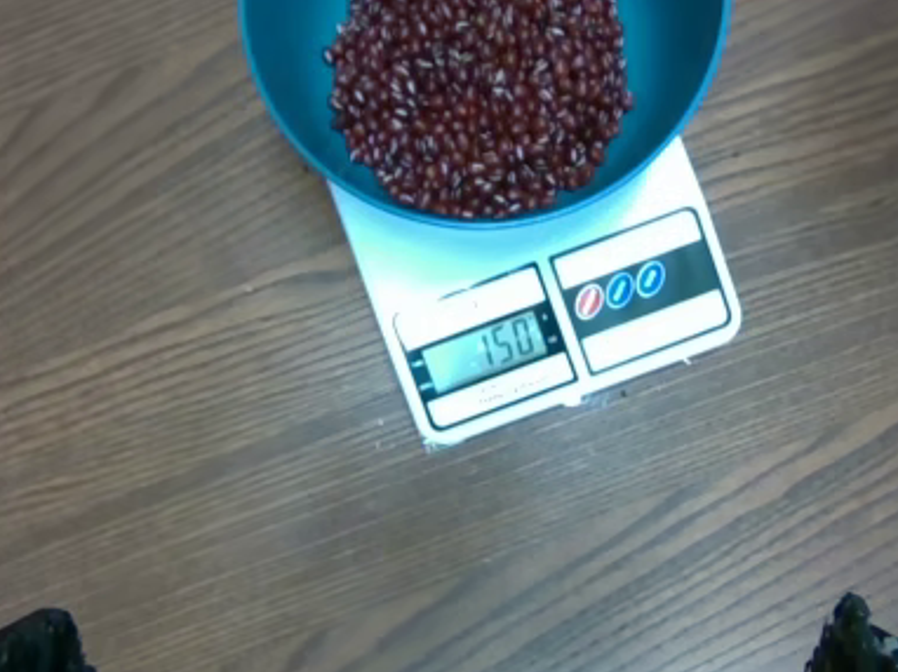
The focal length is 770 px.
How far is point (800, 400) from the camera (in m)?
0.35
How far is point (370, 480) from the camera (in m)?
0.35
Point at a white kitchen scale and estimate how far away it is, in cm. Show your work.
Pixel: (539, 311)
Endpoints: (379, 320), (705, 211)
Size in pixels = sqrt((705 - 379)^2 + (320 - 211)^2) = 344 px
Actual size: about 15.1 cm
Distance from the camera = focal length * actual size / size in pixels = 770 * 15.1 / 344 = 33.8 cm
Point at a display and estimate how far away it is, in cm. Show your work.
Pixel: (501, 346)
Endpoints: (432, 372), (542, 331)
Size in pixels = sqrt((542 - 432)^2 + (372 - 331)^2) = 117 px
Actual size: about 5.2 cm
Distance from the camera = focal length * actual size / size in pixels = 770 * 5.2 / 117 = 34.2 cm
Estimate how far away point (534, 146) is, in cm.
30.2
